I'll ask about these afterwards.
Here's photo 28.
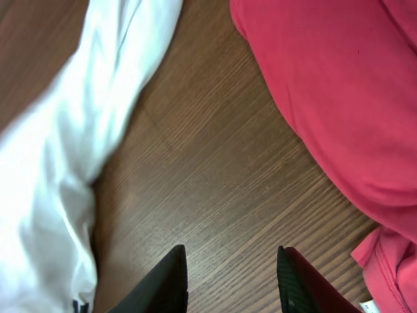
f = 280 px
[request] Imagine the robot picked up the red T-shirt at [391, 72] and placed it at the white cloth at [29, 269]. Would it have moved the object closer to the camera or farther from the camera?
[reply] farther
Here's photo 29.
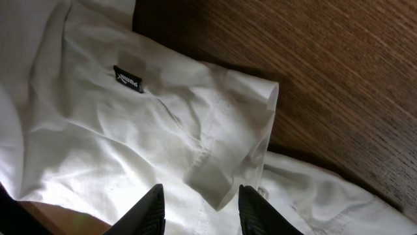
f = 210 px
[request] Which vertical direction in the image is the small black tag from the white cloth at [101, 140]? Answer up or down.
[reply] up
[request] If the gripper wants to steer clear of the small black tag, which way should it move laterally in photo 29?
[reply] right
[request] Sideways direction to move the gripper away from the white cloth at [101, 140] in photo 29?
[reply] right
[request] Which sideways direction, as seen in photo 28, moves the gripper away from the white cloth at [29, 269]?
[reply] right
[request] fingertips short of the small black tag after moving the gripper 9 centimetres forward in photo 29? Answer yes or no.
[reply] no
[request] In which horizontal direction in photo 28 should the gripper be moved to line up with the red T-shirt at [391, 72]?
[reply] right
